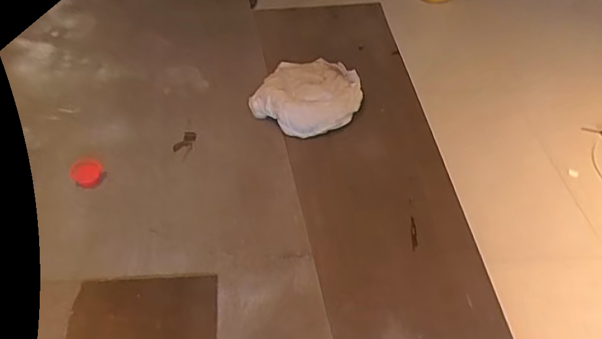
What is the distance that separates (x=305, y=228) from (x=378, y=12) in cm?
61.8

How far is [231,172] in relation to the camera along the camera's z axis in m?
0.736

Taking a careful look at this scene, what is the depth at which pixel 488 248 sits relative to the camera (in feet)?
3.637

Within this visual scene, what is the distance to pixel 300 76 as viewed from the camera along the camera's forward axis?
87.8 centimetres

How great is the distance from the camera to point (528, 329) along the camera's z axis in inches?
40.84

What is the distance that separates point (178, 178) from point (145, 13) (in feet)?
1.375

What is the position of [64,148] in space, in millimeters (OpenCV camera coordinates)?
(-344, -31, 723)

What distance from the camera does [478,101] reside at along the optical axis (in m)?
1.620

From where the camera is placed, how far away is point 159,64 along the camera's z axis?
0.887m

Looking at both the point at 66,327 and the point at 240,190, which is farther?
the point at 240,190

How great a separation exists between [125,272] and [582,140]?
1.242 meters

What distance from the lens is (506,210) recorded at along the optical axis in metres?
1.183

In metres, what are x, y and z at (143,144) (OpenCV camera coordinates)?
(-0.240, -0.038, 0.757)

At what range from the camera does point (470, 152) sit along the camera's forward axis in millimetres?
1381

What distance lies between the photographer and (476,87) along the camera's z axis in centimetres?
168.7

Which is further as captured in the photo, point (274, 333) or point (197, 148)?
point (197, 148)

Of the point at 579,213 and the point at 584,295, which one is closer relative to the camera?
the point at 584,295

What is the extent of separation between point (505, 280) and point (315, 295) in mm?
637

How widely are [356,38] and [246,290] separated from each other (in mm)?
581

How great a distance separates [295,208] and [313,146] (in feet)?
0.431

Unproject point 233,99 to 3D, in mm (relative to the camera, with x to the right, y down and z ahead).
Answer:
(-116, -120, 854)

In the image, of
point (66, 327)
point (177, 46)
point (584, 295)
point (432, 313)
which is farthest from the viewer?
point (584, 295)

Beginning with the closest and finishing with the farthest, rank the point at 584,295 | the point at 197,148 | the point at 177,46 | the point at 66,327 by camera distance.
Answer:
1. the point at 66,327
2. the point at 197,148
3. the point at 177,46
4. the point at 584,295
